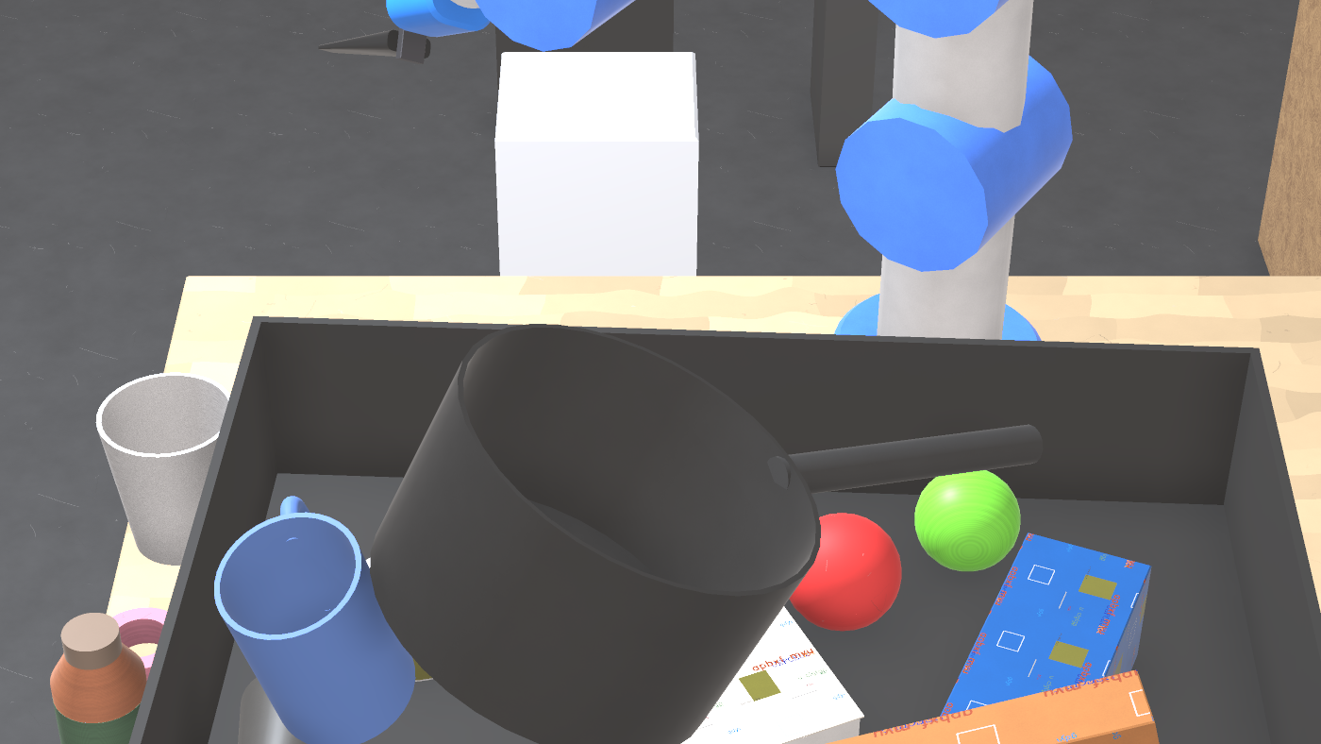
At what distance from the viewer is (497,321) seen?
1.757 m

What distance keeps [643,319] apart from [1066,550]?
1.334 feet

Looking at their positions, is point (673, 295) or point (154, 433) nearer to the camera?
point (154, 433)

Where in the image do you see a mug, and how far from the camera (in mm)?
[326, 659], 1281 mm

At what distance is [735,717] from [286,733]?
24.3cm

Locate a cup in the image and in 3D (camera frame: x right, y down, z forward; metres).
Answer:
[164,478], at (-0.288, 0.062, 1.503)

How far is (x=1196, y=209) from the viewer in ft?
10.642

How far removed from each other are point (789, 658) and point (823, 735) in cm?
5.6

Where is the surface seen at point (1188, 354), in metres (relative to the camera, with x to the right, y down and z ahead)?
(0.313, -0.010, 1.535)

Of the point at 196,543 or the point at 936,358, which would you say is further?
the point at 936,358

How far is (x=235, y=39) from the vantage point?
11.702ft

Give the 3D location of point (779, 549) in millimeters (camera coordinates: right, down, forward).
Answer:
(61, 91, 1333)

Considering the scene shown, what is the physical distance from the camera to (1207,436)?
5.154 feet

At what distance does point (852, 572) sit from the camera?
4.809ft

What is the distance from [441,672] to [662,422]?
205 mm

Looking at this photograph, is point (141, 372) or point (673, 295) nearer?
point (673, 295)

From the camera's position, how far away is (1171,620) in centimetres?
151.8

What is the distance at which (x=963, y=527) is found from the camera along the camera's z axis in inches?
59.56

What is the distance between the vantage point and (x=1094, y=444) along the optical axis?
157.8cm
